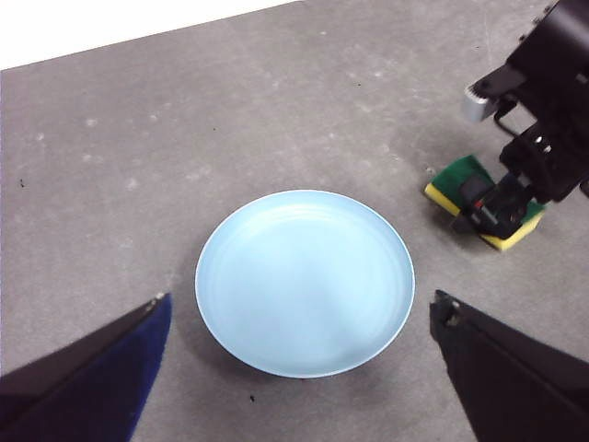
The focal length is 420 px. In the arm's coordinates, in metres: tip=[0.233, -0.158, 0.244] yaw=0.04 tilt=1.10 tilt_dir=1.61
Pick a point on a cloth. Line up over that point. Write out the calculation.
Cloth: at (469, 178)
Going straight down, the gripper lands: below the picture
Gap right in the picture ≈ 0.163 m
Gap up in the picture ≈ 0.235 m
Picture right, in the arm's axes = (cos(yaw), sin(yaw)) = (cos(0.04), sin(0.04)) = (0.999, 0.040)
Picture up, in the arm's axes = (-sin(yaw), cos(yaw)) = (-0.040, 0.999)
Move = gap right × picture right + gap up × picture up = 0.163 × (0.999, 0.040) + 0.235 × (-0.040, 0.999) = (0.153, 0.241) m
Goal = tip + move = (0.233, -0.158) + (0.153, 0.241) = (0.386, 0.083) m
Distance to move = √(0.153² + 0.241²) = 0.285 m
Lined up before the move (within 0.02 m)? 0.285 ≥ 0.02, so no
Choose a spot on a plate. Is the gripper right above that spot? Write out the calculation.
Plate: at (304, 281)
Going straight down, the gripper lands: below the picture
Gap right in the picture ≈ 0.002 m
Gap up in the picture ≈ 0.160 m
Picture right, in the arm's axes = (cos(yaw), sin(yaw)) = (cos(0.04), sin(0.04)) = (0.999, 0.040)
Picture up, in the arm's axes = (-sin(yaw), cos(yaw)) = (-0.040, 0.999)
Move = gap right × picture right + gap up × picture up = 0.002 × (0.999, 0.040) + 0.160 × (-0.040, 0.999) = (-0.004, 0.160) m
Goal = tip + move = (0.233, -0.158) + (-0.004, 0.160) = (0.229, 0.002) m
Distance to move = √((-0.004)² + 0.160²) = 0.160 m
Lined up (within 0.02 m)? 0.160 ≥ 0.02, so no
